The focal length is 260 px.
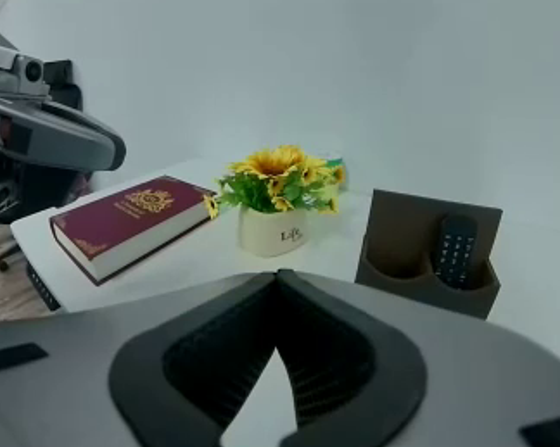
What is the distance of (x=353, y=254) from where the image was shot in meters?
0.462

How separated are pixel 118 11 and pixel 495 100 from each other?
139.9cm

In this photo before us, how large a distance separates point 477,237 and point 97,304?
485 millimetres

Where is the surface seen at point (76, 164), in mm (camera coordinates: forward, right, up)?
(143, -133, 31)

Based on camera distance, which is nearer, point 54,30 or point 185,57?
point 185,57

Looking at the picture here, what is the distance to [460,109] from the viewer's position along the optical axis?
18.81 inches

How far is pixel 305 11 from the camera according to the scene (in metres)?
0.508

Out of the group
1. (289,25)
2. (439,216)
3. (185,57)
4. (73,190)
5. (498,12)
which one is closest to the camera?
(73,190)

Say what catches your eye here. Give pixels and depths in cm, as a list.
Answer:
- remote control (455, 249): 27.1 cm

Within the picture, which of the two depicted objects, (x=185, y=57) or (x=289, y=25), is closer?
(x=289, y=25)

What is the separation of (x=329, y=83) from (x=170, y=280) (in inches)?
21.71

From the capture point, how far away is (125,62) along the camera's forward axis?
2.841 ft

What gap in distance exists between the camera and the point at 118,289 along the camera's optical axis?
351 mm

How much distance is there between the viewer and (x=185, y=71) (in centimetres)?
74.8

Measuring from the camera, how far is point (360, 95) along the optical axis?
0.559 m

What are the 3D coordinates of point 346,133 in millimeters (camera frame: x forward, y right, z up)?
(619, 170, 220)

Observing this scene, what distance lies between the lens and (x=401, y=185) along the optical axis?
621 mm

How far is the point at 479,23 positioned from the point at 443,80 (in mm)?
155
